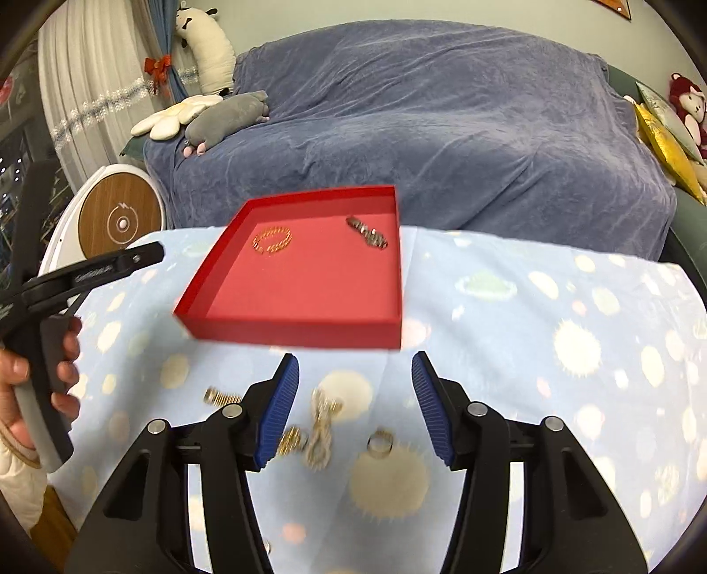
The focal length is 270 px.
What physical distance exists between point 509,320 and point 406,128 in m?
0.70

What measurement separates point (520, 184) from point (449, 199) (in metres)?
0.23

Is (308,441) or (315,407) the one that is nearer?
(308,441)

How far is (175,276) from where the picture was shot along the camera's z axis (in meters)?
0.38

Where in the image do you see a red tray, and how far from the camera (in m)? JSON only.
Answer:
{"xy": [287, 329], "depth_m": 0.237}

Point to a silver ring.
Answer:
(381, 442)

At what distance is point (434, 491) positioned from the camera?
155 mm

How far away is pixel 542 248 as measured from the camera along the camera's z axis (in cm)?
31.8

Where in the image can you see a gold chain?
[323,426]

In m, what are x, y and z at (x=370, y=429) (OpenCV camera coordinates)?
(0.014, 0.117, 0.199)

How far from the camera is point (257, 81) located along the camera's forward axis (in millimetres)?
1117

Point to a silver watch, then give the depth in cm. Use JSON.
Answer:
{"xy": [368, 232], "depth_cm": 36.8}

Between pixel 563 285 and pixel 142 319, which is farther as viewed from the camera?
pixel 142 319

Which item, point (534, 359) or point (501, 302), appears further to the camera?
point (501, 302)

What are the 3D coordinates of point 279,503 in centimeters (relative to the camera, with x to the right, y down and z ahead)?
(-6.0, 17.2, 15.9)

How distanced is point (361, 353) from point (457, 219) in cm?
62.8

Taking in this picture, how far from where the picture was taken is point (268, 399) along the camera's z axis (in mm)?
81

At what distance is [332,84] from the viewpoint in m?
0.96

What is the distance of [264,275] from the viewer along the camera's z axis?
34.6cm

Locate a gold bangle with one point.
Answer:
(273, 239)

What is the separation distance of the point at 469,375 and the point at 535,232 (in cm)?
67.8

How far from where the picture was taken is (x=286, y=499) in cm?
16.2
